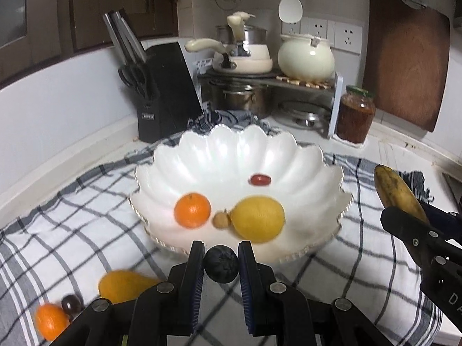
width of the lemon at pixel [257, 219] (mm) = 59
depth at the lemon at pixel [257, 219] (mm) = 232
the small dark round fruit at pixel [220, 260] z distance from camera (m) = 0.112
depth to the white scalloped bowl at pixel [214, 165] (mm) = 375
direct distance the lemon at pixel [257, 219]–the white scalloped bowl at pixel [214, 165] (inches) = 6.7
